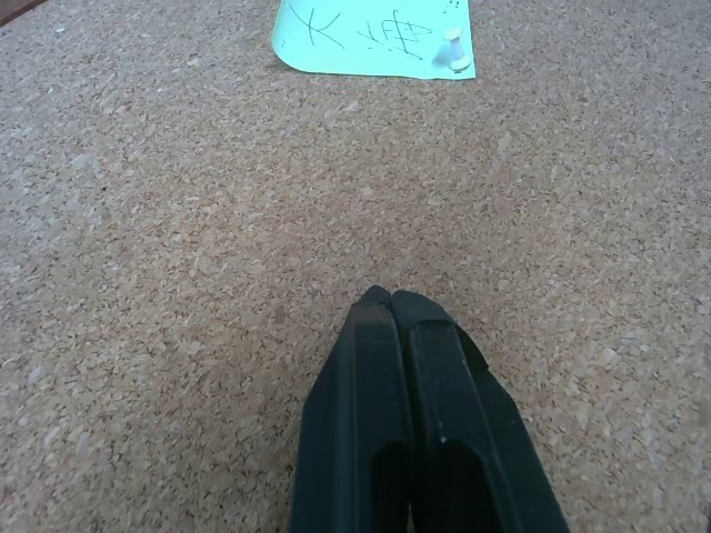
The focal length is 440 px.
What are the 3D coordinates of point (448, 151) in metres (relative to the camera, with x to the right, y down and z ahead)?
(0.028, -0.034, 0.130)

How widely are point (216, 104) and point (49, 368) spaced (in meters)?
0.090

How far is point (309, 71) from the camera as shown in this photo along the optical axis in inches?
5.83

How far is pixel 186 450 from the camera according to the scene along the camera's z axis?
9.0 cm

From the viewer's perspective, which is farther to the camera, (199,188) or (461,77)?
(461,77)

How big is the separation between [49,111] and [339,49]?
9.8 cm

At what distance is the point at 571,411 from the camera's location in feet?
0.304

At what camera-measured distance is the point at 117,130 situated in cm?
13.6

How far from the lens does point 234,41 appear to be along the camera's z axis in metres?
0.158

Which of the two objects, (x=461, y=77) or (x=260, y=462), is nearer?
(x=260, y=462)

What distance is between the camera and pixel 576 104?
14.0 cm

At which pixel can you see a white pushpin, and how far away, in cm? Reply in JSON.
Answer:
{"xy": [454, 50], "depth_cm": 15.3}

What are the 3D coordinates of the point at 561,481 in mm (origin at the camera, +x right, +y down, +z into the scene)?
(41, 42, 86)

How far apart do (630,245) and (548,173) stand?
29mm

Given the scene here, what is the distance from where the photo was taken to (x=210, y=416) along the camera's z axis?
9.3cm

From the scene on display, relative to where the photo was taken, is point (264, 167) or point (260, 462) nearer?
point (260, 462)

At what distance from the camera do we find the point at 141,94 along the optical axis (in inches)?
5.67

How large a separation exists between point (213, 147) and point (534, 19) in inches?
5.04
